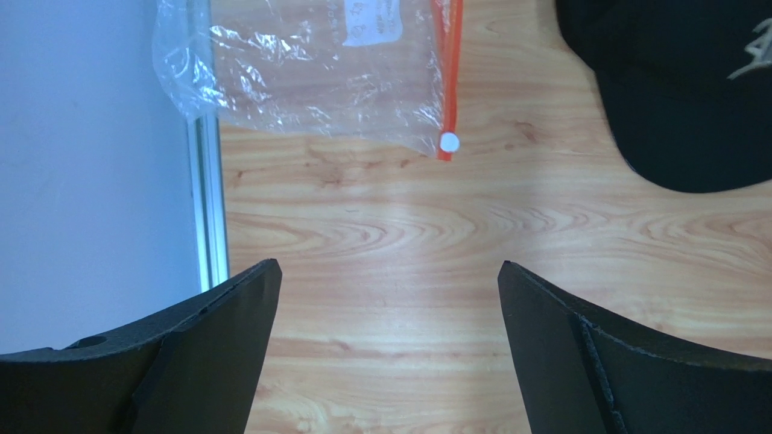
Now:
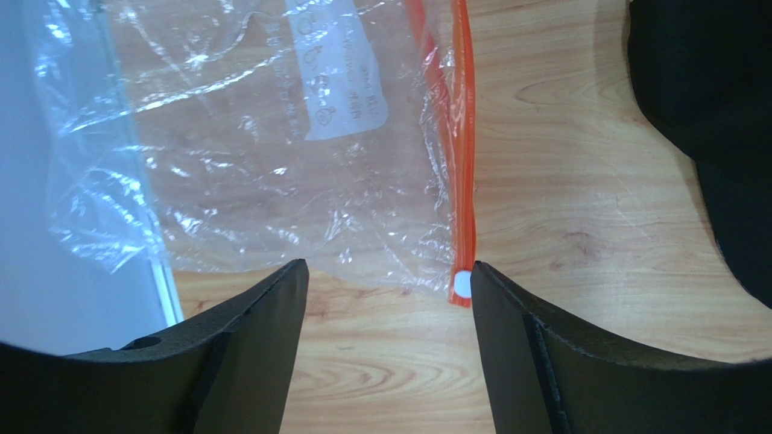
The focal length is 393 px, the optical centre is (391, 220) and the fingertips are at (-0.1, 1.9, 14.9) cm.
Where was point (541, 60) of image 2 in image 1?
[503, 5]
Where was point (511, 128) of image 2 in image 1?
[482, 47]
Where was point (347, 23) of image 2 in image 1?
out of view
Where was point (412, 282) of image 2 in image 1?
[411, 141]
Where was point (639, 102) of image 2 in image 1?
[562, 33]
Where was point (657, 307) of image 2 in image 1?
[575, 179]
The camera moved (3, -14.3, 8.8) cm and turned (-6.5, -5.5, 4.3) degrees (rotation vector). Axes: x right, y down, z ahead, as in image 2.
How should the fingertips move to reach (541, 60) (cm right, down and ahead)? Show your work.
Match in image 1: (503, 5)
Lens distortion: small
With the camera's turn undone = (503, 5) rotated by (6.5, 5.5, -4.3) degrees = (535, -76)
Shift in y = -76 - 60 = -136 px
Pixels from centre = -76 - 220 = -296 px
Depth = (focal length · move down - pixels from centre · move ahead) / shift = (393 · (-14.3) - (-296) · 8.8) / (-136) = (-5619.9 - (-2604.8)) / (-136) = -3015.1 / (-136) = 22.2 cm
Right of the camera = (x - centre x) · depth / focal length = (541 - 391) · 22.2 / 393 = 8.5 cm
Down from the camera = (y - centre y) · depth / focal length = (60 - 220) · 22.2 / 393 = -9.0 cm
Offset = (right, down, depth) - fingertips = (8.5, -9.0, 22.2) - (-0.1, 1.9, 14.9) = (8.6, -10.9, 7.3) cm
If I closed now, would that point be between the fingertips? no
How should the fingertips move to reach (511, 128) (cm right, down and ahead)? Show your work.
Match in image 1: (482, 47)
Lens distortion: small
With the camera's turn undone = (482, 47) rotated by (6.5, 5.5, -4.3) degrees = (513, -24)
Shift in y = -24 - 128 = -152 px
Pixels from centre = -24 - 220 = -244 px
Depth = (focal length · move down - pixels from centre · move ahead) / shift = (393 · (-14.3) - (-244) · 8.8) / (-152) = (-5619.9 - (-2147.2)) / (-152) = -3472.7 / (-152) = 22.8 cm
Right of the camera = (x - centre x) · depth / focal length = (511 - 391) · 22.8 / 393 = 7.0 cm
Down from the camera = (y - centre y) · depth / focal length = (128 - 220) · 22.8 / 393 = -5.3 cm
Offset = (right, down, depth) - fingertips = (7.0, -5.3, 22.8) - (-0.1, 1.9, 14.9) = (7.1, -7.2, 7.9) cm
If I closed now, would that point be between the fingertips? no
